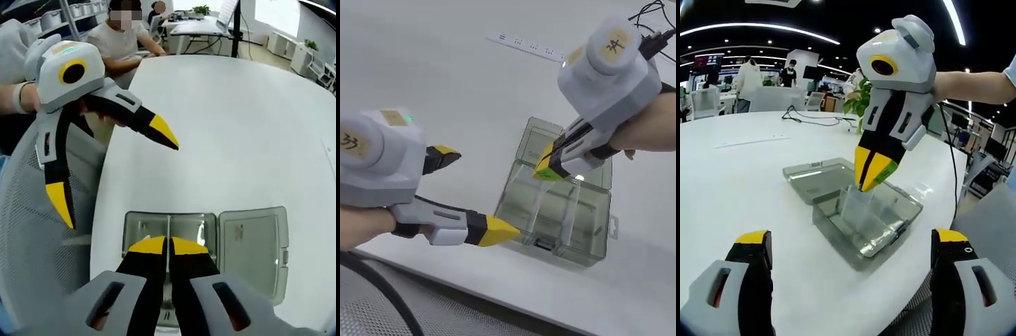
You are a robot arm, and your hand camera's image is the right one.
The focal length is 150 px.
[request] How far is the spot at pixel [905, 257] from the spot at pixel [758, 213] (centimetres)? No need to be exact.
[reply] Close to 25 centimetres.
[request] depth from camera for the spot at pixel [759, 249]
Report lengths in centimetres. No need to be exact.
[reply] It's roughly 7 centimetres from the lens.
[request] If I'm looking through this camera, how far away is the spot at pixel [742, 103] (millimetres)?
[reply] 1724 millimetres, roughly.
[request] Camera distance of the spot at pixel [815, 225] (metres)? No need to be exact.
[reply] Looks like 0.22 metres.
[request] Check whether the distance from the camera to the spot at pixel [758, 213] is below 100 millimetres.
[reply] no
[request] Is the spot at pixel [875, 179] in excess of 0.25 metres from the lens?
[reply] no
